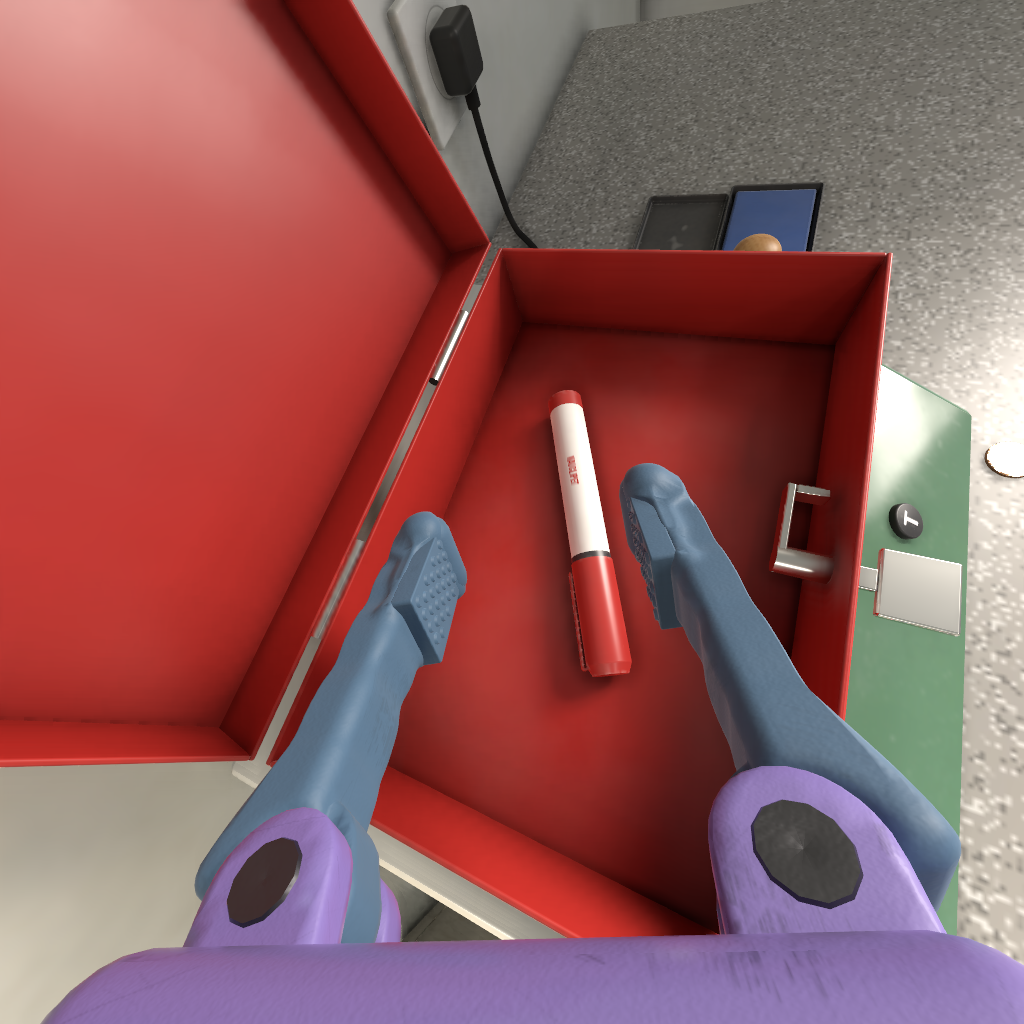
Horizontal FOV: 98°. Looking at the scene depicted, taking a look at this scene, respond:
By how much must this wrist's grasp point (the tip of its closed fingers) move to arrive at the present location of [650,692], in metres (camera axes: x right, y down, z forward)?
(0.048, 0.066, 0.042)

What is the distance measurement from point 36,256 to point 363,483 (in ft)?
0.36

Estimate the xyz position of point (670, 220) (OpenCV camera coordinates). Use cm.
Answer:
(14.9, -27.4, 41.4)

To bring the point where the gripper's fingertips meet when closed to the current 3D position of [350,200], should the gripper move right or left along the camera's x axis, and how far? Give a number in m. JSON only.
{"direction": "left", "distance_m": 0.077}

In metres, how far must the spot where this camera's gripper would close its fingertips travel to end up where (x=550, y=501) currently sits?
0.09

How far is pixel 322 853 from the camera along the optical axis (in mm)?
58

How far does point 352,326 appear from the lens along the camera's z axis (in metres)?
0.20

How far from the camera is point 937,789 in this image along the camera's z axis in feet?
0.63

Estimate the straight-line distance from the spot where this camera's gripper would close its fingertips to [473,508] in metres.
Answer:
0.10

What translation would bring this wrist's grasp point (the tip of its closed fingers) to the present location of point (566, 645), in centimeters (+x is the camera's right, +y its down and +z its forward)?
(1.6, 5.2, 5.7)

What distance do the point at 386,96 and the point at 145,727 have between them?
0.25 m

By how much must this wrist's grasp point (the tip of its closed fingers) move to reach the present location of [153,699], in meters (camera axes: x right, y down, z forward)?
(-0.130, 0.058, 0.015)

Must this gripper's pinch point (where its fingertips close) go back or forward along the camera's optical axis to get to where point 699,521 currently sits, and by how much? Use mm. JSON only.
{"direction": "back", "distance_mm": 33}

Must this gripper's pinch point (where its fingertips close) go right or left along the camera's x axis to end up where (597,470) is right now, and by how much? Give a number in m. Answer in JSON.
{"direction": "right", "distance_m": 0.035}

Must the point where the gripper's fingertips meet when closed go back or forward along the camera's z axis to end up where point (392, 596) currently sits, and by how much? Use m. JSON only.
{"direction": "back", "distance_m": 0.027}

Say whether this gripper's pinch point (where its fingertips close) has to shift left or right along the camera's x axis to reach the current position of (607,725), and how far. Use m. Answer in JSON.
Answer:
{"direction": "right", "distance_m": 0.030}

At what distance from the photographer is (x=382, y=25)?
0.29 metres

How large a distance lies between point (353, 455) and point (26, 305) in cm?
10.6

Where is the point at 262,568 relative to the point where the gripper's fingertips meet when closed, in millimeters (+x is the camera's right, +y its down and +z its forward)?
(-107, 16, 40)

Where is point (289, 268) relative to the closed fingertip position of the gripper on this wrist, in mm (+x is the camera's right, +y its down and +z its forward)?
(-94, -101, 35)
